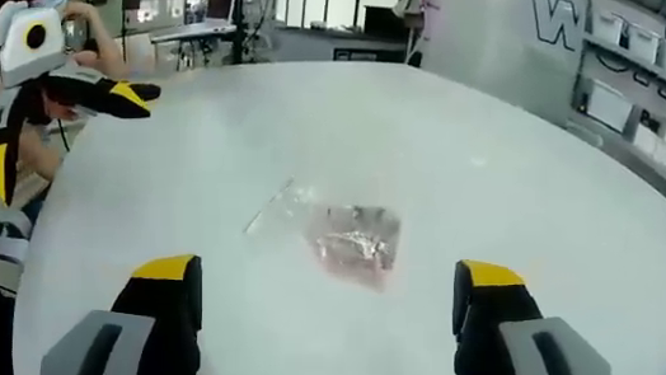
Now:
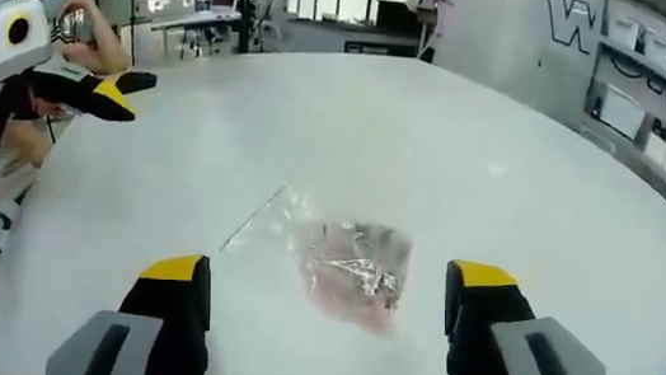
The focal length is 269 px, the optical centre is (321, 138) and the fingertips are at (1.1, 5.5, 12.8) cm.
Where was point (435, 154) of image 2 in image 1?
[421, 151]
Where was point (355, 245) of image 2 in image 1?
[354, 222]
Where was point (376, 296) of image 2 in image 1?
[374, 259]
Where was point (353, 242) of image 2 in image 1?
[352, 220]
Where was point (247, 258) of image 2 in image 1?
[264, 238]
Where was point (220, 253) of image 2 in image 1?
[241, 235]
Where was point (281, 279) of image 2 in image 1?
[293, 253]
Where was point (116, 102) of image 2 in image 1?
[132, 101]
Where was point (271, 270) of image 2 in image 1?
[284, 246]
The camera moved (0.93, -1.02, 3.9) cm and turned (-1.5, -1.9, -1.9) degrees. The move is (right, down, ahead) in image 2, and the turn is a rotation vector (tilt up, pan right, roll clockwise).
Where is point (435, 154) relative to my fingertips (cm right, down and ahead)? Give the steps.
Match in image 1: (421, 151)
Lens distortion: small
Without the rotation = (421, 151) rotated by (1.5, 1.9, 1.9) degrees = (431, 148)
Disparity in y = 148 - 154 = -6 px, too small to triangulate
Depth ≈ 33.7 cm
Right of the camera ≈ 15.3 cm
Down from the camera ≈ 2.2 cm
From the fingertips = (right, down, depth) - fingertips = (15.3, 2.2, 33.7) - (1.1, 5.5, 12.8) = (14.2, -3.3, 20.9) cm
Between the fingers? no
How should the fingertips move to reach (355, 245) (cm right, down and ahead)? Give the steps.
Match in image 1: (354, 222)
Lens distortion: too large to triangulate
Depth ≈ 19.1 cm
Right of the camera ≈ 2.6 cm
Down from the camera ≈ 8.2 cm
From the fingertips = (right, down, depth) - fingertips = (2.6, 8.2, 19.1) - (1.1, 5.5, 12.8) = (1.5, 2.7, 6.3) cm
Between the fingers? no
